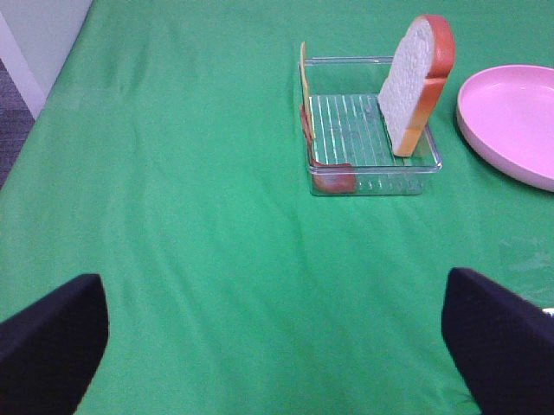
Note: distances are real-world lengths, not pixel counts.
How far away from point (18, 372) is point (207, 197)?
37.8 centimetres

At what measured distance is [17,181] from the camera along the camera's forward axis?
468 millimetres

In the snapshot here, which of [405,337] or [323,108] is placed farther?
[323,108]

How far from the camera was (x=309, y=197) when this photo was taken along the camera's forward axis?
18.07 inches

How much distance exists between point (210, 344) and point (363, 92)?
37.7 centimetres

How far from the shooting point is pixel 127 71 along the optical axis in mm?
600

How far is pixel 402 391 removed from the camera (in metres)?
0.336

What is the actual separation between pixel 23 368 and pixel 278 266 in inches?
12.95

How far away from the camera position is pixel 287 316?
1.225ft

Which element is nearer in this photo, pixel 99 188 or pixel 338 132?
pixel 99 188

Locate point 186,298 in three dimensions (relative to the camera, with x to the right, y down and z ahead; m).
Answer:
(-0.080, 0.099, 0.384)

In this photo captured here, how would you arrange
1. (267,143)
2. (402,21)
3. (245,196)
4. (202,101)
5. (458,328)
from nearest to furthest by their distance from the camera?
(458,328) < (245,196) < (267,143) < (202,101) < (402,21)

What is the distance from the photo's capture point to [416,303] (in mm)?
383

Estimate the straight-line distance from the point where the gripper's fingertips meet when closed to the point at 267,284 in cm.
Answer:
27.8

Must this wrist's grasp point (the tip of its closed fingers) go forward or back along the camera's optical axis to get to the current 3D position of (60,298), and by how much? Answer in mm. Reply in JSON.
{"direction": "back", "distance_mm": 22}

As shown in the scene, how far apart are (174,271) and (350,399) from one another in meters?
0.187

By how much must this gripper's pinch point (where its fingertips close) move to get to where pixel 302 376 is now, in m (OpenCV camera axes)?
(0.022, 0.118, 0.221)

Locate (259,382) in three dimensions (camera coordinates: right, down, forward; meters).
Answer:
(-0.013, 0.153, 0.339)

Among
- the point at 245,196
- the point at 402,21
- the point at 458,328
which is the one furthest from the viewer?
the point at 402,21

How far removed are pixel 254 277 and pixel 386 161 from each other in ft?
0.688

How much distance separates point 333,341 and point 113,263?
21.4 cm

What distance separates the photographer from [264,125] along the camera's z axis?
1.742 feet

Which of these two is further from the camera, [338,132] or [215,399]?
[338,132]

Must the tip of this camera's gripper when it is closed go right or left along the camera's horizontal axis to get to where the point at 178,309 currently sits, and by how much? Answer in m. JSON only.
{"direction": "left", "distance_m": 0.085}

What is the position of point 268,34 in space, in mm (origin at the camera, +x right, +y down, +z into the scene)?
(-10, -240, 666)

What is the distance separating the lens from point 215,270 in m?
0.402

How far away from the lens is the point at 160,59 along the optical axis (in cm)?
61.9
